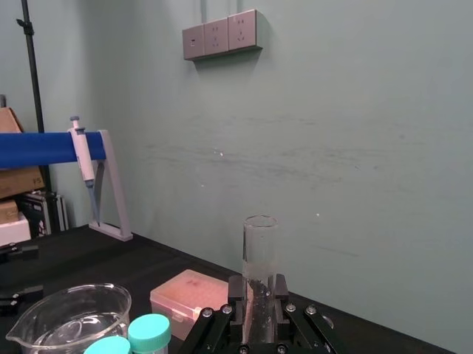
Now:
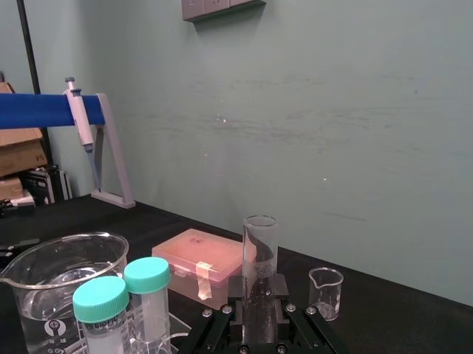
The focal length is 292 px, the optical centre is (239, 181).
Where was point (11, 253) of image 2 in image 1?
[16, 301]
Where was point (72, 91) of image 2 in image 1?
[76, 130]
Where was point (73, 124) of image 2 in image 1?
[75, 160]
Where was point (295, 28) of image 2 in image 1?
[290, 72]
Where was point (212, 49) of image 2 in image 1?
[211, 86]
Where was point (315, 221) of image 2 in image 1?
[308, 255]
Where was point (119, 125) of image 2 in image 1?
[118, 153]
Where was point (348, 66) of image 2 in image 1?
[339, 109]
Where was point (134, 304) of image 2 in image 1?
out of view
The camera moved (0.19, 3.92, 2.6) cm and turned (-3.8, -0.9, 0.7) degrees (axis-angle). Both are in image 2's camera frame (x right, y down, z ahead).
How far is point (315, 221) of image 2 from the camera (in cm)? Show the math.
Same point in image 1: (308, 255)
Lens distortion: small
Without the rotation = (308, 255) rotated by (3.8, 0.9, -0.7) degrees = (313, 234)
Shift in y = 234 - 221 = 13 px
Pixels from centre = 234 - 181 = 53 px
Depth = (focal length * move down - pixels from centre * move ahead) / shift = (292 * 3.92 - 53 * 2.6) / 13 = (1144.64 - 137.8) / 13 = 1006.84 / 13 = 77.4 cm
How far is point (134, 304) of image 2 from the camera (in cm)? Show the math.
Same point in image 1: out of view, so can't triangulate
Estimated depth ≈ 22.1 cm
